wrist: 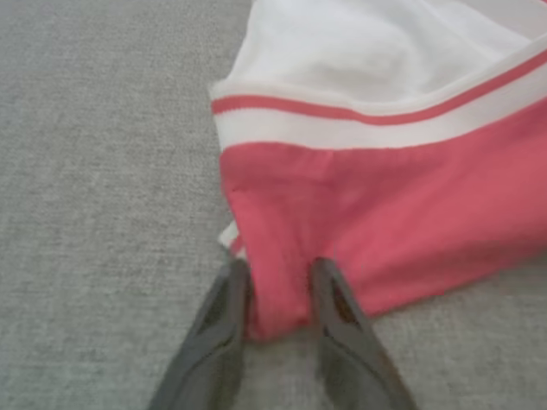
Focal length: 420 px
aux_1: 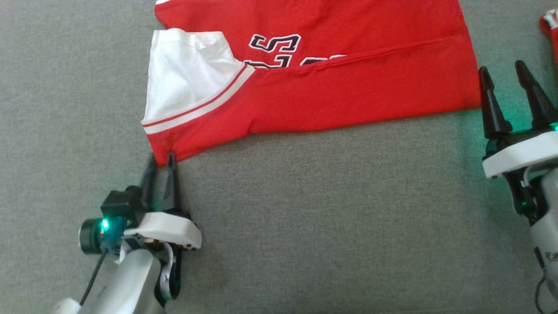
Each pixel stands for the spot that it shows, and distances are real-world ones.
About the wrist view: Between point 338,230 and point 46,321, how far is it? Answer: 2.8 in
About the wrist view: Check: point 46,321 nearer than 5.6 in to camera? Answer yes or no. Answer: Yes
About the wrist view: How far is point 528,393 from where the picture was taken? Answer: 3.4 in
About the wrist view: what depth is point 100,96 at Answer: 5.9 in
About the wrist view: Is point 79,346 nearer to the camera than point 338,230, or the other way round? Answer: Point 79,346
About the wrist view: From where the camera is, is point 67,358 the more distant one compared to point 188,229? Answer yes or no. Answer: No
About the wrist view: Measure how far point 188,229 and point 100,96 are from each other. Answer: 2.8 in
